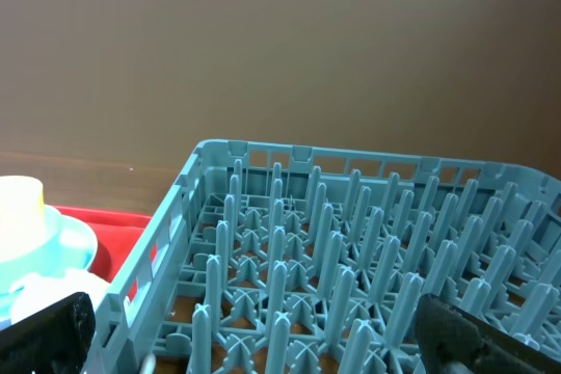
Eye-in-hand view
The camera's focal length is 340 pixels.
Question: Compute the lateral displacement of the red tray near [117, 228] from the center of the fingertips. [mm] A rough figure will do.
Answer: 182 mm to the left.

Question: How far forward along the gripper's axis does the red tray sit relative to the gripper's fingertips? [mm] A rough figure will do.
Answer: Around 307 mm.

